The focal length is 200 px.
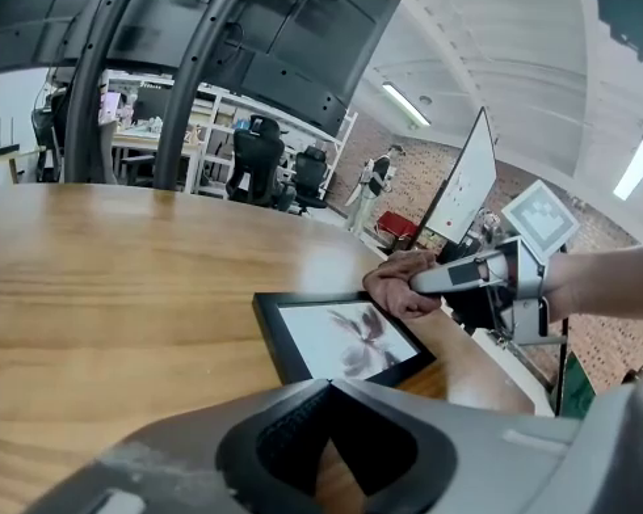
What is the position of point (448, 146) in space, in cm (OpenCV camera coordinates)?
(224.6, -203.8, 303.8)

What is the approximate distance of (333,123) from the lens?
0.588m

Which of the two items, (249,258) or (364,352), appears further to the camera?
(249,258)

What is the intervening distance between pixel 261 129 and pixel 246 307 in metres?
1.943

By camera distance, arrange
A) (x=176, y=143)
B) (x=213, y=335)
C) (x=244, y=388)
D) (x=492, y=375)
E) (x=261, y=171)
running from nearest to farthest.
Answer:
(x=244, y=388)
(x=213, y=335)
(x=492, y=375)
(x=176, y=143)
(x=261, y=171)

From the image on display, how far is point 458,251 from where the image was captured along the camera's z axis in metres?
2.596

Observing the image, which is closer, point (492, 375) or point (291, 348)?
point (291, 348)

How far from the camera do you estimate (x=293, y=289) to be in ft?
0.694

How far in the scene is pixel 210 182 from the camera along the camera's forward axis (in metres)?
2.774

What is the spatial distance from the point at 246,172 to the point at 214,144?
179.6 cm

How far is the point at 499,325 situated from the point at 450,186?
1218 mm

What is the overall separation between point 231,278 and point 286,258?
95 mm

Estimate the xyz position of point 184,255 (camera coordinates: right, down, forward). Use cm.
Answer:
(-14.6, -0.5, 18.7)

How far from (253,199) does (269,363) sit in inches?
76.55

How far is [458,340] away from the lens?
0.249m

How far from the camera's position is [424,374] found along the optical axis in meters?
0.160

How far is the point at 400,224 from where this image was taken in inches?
132.82

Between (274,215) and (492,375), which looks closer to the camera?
(492,375)

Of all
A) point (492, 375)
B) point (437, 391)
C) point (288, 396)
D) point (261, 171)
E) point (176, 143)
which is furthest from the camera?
point (261, 171)

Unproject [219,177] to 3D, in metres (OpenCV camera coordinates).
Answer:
(-1.792, -1.447, 3.237)

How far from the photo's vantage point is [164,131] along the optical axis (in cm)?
29.9

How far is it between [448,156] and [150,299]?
4.183m

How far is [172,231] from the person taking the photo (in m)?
0.219
